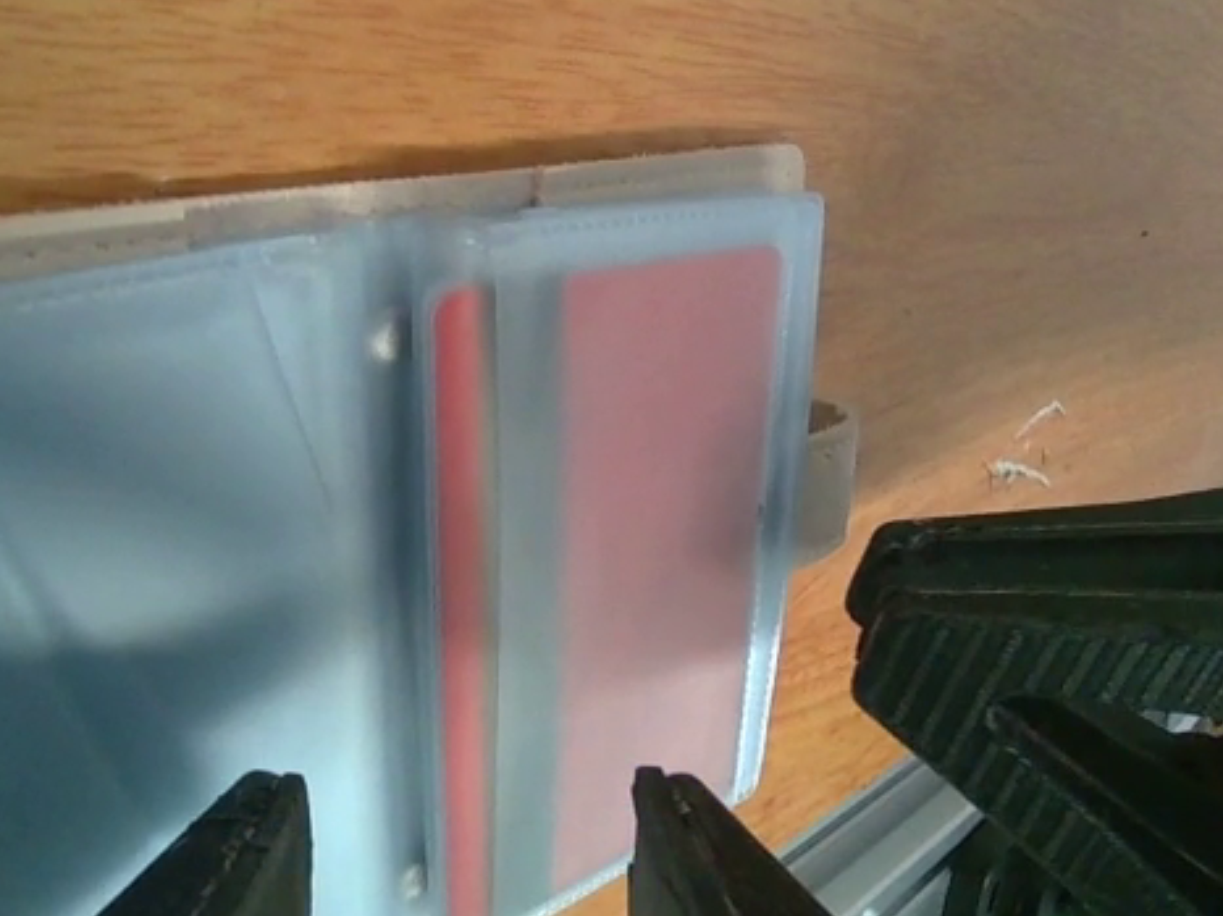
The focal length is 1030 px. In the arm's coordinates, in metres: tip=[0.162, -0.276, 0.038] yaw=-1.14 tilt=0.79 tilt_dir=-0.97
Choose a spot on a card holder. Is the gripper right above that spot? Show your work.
Card holder: pixel (615, 368)
Where the gripper would land: (306, 717)
Error right in the picture ≈ 0.038 m
Error up in the picture ≈ 0.034 m
Picture right, in the arm's axes = (cos(yaw), sin(yaw)) = (cos(-1.14), sin(-1.14)) = (0.418, -0.909)
Picture up, in the arm's axes = (-sin(yaw), cos(yaw)) = (0.909, 0.418)
Move = error right · picture right + error up · picture up = 0.038 · (0.418, -0.909) + 0.034 · (0.909, 0.418) = (0.047, -0.020) m
Goal = tip + move = (0.162, -0.276) + (0.047, -0.020) = (0.209, -0.296) m
Length of the move = √(0.047² + (-0.020)²) = 0.051 m
Lined up (within 0.02 m)? 0.051 ≥ 0.02, so no
